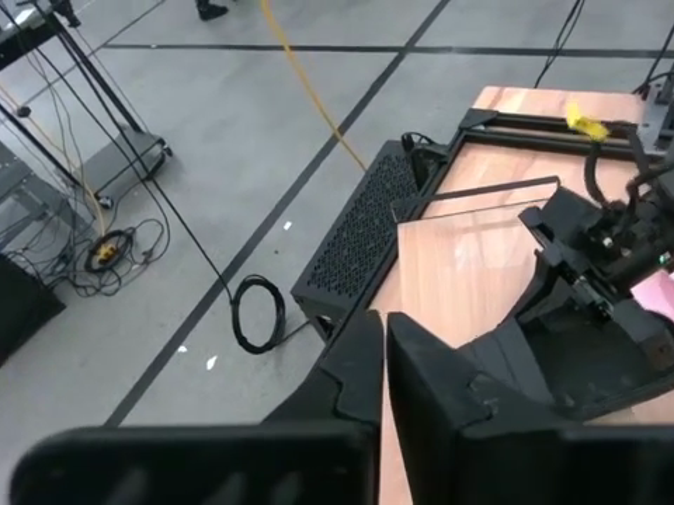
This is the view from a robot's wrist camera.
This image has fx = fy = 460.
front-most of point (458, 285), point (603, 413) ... point (603, 413)
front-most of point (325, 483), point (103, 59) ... point (325, 483)
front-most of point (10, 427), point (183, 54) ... point (10, 427)
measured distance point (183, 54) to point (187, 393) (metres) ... 3.20
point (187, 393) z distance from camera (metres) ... 1.72
